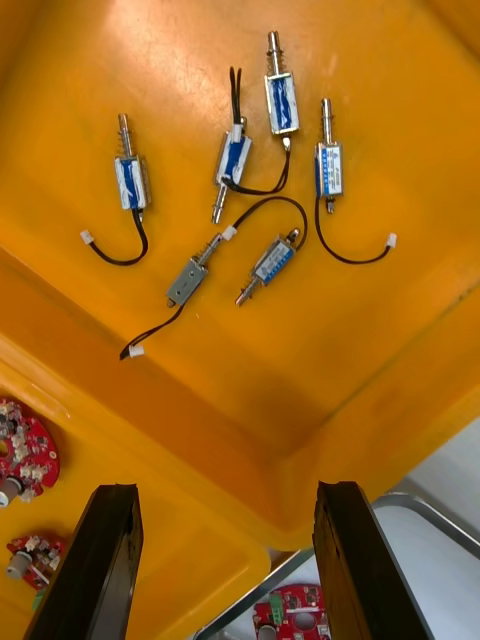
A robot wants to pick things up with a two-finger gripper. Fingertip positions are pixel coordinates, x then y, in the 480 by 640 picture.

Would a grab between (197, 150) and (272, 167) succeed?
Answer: Yes

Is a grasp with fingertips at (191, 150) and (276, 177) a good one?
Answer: Yes

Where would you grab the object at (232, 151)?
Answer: [[200, 164], [268, 175]]

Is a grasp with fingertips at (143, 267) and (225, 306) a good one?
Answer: Yes

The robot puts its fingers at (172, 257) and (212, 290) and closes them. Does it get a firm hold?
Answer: Yes

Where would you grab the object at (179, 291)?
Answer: [[159, 239], [229, 301]]

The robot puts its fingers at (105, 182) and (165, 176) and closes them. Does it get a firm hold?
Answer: Yes

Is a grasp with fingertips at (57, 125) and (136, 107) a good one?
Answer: No

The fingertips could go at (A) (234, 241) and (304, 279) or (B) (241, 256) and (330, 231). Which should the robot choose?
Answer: A

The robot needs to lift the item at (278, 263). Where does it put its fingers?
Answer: [[250, 241], [293, 276]]

